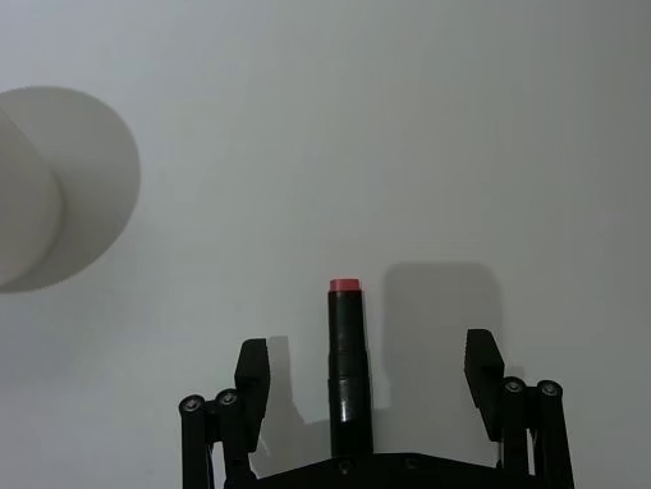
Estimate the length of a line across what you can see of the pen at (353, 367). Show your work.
True span ≈ 1.5 cm
Edges: (329, 369), (368, 367)
Span in the image = √((368 − 329)² + (369 − 367)²) = 39 px
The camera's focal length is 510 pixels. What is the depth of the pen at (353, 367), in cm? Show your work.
Depth = focal length × true span ÷ span in the image = 510 × 1.5 ÷ 39 = 19.6 cm
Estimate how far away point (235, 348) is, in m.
0.204
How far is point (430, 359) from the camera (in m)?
0.211
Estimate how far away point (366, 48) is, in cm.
25.7
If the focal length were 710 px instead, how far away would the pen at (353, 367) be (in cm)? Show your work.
Depth = focal length × true span ÷ span in the image = 710 × 1.5 ÷ 39 = 27.3 cm
